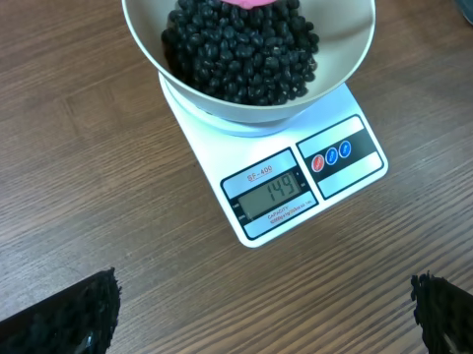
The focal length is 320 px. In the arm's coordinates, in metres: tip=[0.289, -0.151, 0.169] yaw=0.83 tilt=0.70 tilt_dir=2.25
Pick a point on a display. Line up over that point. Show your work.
Display: at (281, 188)
Where the gripper would land: (247, 267)
Gap right in the picture ≈ 0.026 m
Gap up in the picture ≈ 0.065 m
Picture right, in the arm's axes = (cos(yaw), sin(yaw)) = (cos(0.83), sin(0.83)) = (0.675, 0.738)
Picture up, in the arm's axes = (-sin(yaw), cos(yaw)) = (-0.738, 0.675)
Move = gap right · picture right + gap up · picture up = 0.026 · (0.675, 0.738) + 0.065 · (-0.738, 0.675) = (-0.030, 0.063) m
New position = tip + move = (0.289, -0.151) + (-0.030, 0.063) = (0.259, -0.088) m
Length of the move = √((-0.030)² + 0.063²) = 0.070 m
Lined up to begin with (within 0.02 m)? 0.070 ≥ 0.02, so no
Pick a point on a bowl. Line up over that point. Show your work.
Bowl: at (343, 18)
Where the gripper would land: (247, 267)
Gap right in the picture ≈ 0.069 m
Gap up in the picture ≈ 0.194 m
Picture right, in the arm's axes = (cos(yaw), sin(yaw)) = (cos(0.83), sin(0.83)) = (0.675, 0.738)
Picture up, in the arm's axes = (-sin(yaw), cos(yaw)) = (-0.738, 0.675)
Move = gap right · picture right + gap up · picture up = 0.069 · (0.675, 0.738) + 0.194 · (-0.738, 0.675) = (-0.097, 0.182) m
New position = tip + move = (0.289, -0.151) + (-0.097, 0.182) = (0.192, 0.031) m
Length of the move = √((-0.097)² + 0.182²) = 0.206 m
Lined up to begin with (within 0.02 m)? 0.206 ≥ 0.02, so no
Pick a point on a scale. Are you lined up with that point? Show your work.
Scale: at (288, 165)
Where the gripper would land: (247, 267)
Gap right in the picture ≈ 0.032 m
Gap up in the picture ≈ 0.085 m
Picture right, in the arm's axes = (cos(yaw), sin(yaw)) = (cos(0.83), sin(0.83)) = (0.675, 0.738)
Picture up, in the arm's axes = (-sin(yaw), cos(yaw)) = (-0.738, 0.675)
Move = gap right · picture right + gap up · picture up = 0.032 · (0.675, 0.738) + 0.085 · (-0.738, 0.675) = (-0.041, 0.081) m
New position = tip + move = (0.289, -0.151) + (-0.041, 0.081) = (0.248, -0.070) m
Length of the move = √((-0.041)² + 0.081²) = 0.091 m
Lined up (within 0.02 m)? 0.091 ≥ 0.02, so no
